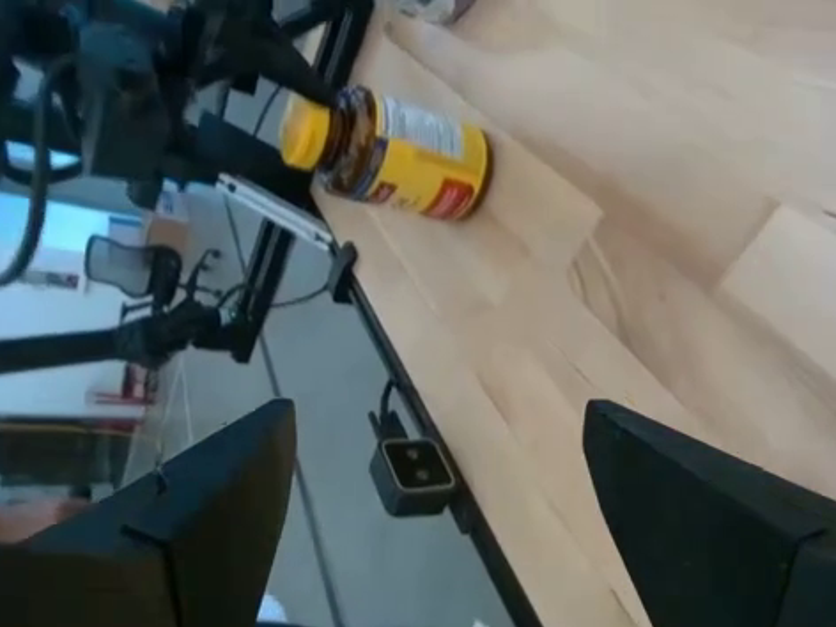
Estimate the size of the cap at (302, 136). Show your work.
True size ≈ 4.0 cm
Edge pixels: (293, 164), (314, 102)
Size in the image = sqrt((314 - 293)^2 + (164 - 102)^2) = 65 px
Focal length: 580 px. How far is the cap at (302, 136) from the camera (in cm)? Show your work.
Distance = focal length * true size / size in the image = 580 * 4.0 / 65 = 35.7 cm
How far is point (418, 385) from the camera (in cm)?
45.2
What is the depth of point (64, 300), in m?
4.876
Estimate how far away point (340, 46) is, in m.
0.616
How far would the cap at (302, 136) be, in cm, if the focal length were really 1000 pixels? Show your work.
Distance = focal length * true size / size in the image = 1000 * 4.0 / 65 = 61.5 cm
